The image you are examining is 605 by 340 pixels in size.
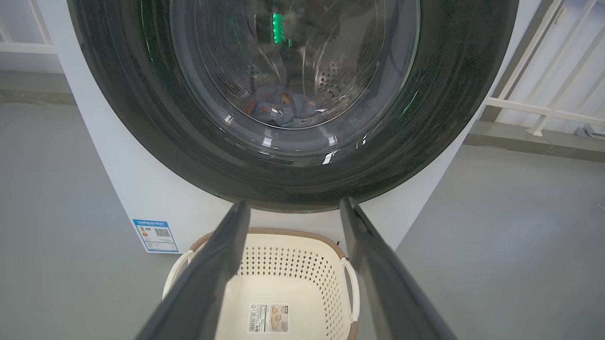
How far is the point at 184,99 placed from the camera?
0.316m

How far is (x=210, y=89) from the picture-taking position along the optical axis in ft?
1.085

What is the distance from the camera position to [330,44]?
297 mm

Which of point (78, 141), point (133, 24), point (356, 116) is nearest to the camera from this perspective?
point (133, 24)

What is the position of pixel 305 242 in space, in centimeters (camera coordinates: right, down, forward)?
(0.6, 16.2, 47.9)

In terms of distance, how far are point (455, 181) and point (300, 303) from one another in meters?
0.835

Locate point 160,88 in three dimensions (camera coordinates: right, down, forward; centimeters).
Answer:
(-18.2, -9.8, 29.4)

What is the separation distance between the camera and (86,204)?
2.024 feet

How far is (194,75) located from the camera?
0.313 meters

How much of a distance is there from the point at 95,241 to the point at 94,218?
7.9cm

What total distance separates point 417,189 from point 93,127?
55.5 cm

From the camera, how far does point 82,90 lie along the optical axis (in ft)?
0.984

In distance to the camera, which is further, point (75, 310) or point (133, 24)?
point (75, 310)

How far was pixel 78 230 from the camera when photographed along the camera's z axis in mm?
558

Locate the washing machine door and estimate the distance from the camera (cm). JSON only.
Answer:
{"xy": [142, 118], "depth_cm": 30.0}

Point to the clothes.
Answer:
(280, 106)

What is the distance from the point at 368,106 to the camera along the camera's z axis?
0.344 metres

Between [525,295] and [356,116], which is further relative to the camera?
[525,295]

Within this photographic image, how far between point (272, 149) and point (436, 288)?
20.96 inches
